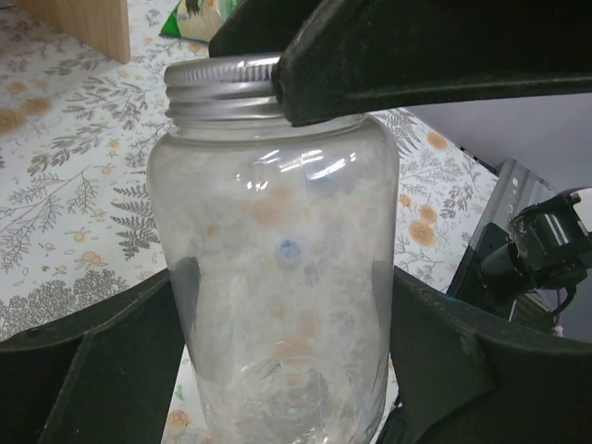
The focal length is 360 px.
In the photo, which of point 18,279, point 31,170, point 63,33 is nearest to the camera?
point 18,279

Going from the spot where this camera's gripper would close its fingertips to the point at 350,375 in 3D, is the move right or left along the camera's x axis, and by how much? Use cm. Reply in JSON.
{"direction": "right", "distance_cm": 2.0}

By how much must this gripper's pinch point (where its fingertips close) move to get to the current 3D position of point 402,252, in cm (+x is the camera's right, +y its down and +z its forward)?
(14.9, 1.8, 32.1)

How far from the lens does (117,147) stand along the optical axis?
1.405ft

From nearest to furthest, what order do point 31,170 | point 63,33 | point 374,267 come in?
point 374,267, point 31,170, point 63,33

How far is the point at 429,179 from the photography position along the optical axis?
565mm

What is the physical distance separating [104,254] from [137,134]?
168 mm

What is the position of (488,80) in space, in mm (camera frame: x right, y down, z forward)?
(46, -33, 83)

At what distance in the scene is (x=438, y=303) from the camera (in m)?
0.097

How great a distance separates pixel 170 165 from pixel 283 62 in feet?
0.114

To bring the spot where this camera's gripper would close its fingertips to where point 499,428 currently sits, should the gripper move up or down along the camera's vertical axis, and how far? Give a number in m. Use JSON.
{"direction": "down", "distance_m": 0.020}

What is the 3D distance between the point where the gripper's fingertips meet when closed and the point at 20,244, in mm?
315

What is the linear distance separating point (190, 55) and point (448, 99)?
561 millimetres

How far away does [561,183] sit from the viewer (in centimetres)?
64.1

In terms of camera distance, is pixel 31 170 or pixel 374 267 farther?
pixel 31 170

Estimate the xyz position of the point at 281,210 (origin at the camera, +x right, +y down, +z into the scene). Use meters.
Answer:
(-0.002, -0.003, 0.080)

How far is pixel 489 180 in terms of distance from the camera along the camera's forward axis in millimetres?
611

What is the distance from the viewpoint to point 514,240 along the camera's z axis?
1.367ft

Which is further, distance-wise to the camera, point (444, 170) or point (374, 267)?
point (444, 170)

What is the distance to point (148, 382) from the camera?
10.3 cm

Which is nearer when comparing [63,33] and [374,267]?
[374,267]

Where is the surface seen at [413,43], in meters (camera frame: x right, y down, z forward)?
(0.026, -0.038, 0.075)

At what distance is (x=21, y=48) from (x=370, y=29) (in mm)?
571

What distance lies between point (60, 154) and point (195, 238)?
39.8cm

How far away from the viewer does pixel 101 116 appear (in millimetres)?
446

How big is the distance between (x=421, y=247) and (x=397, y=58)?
1.455 feet

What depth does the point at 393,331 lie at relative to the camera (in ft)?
0.411
